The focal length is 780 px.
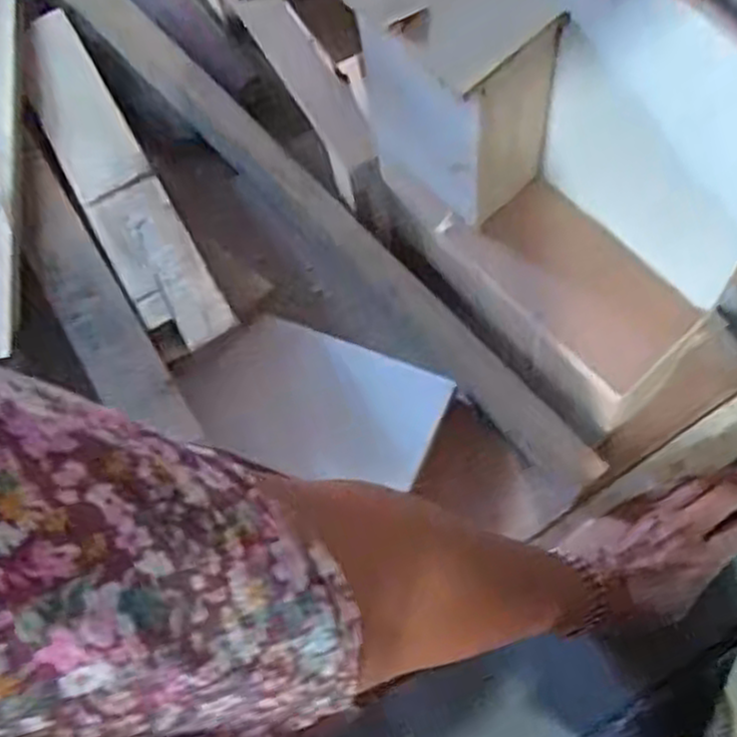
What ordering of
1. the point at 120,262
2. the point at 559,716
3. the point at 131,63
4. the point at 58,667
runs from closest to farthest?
the point at 58,667, the point at 559,716, the point at 120,262, the point at 131,63

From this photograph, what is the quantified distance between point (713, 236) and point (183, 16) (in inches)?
18.60

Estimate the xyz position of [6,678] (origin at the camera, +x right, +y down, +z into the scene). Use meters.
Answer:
(-0.064, 0.056, 0.139)

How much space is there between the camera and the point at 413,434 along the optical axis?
0.51m

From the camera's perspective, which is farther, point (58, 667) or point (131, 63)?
point (131, 63)

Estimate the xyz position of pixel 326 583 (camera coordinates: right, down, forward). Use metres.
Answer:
(-0.011, 0.059, 0.209)

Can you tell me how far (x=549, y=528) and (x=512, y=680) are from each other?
9.8cm

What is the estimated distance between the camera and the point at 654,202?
1.285 feet

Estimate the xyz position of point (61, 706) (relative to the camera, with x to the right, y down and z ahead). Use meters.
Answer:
(-0.061, 0.068, 0.154)

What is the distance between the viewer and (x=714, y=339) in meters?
0.51

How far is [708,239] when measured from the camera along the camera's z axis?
36.6 cm

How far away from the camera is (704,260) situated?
37.6 centimetres

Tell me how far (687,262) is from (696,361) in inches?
5.55

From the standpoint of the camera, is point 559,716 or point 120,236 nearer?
point 559,716

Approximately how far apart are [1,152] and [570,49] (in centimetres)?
39.3

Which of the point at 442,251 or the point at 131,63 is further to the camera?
the point at 131,63

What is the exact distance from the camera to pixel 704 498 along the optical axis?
43.5 cm

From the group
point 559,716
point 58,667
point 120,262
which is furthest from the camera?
point 120,262

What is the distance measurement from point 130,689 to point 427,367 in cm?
35.6

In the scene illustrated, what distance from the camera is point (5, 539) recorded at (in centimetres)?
13.9

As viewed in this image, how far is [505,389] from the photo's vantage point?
47.6 cm

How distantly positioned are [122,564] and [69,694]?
0.03 m

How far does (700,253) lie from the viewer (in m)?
0.38
